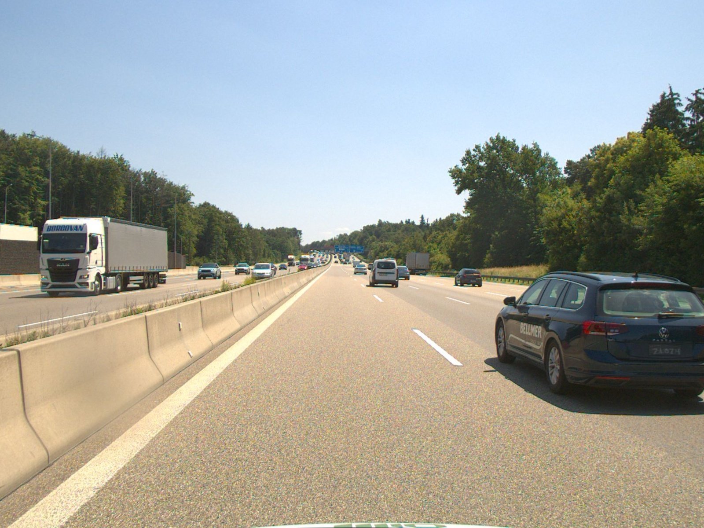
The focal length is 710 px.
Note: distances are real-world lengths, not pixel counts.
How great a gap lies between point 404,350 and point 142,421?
640 cm

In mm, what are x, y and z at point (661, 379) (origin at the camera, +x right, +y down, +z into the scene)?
(2798, 994, 6420)

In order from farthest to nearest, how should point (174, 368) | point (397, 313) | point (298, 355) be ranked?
point (397, 313) > point (298, 355) > point (174, 368)

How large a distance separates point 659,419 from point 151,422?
16.5ft

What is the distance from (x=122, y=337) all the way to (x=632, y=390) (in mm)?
5261

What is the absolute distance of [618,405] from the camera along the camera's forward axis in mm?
7165

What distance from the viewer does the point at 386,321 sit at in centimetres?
1856

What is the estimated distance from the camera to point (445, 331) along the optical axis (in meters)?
16.1

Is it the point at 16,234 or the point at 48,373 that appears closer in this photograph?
the point at 48,373

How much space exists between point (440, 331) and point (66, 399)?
11096 millimetres

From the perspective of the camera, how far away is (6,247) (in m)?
57.7

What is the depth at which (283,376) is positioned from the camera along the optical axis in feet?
31.1

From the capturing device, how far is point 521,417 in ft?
23.6

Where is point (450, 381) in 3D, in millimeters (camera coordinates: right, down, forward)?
(1292, 1464, 9317)

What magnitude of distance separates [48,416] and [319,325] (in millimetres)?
11609

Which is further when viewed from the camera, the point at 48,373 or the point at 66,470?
the point at 48,373

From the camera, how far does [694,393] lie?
6.37 meters

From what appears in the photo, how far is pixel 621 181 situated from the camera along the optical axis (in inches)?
2390

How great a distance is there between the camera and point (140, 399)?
299 inches

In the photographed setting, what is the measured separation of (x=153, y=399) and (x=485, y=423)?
3542 millimetres

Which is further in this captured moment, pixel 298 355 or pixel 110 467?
pixel 298 355

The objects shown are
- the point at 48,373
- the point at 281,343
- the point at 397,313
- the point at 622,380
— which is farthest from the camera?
the point at 397,313

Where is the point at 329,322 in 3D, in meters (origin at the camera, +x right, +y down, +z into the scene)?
(-0.56, 1.40, 17.77)
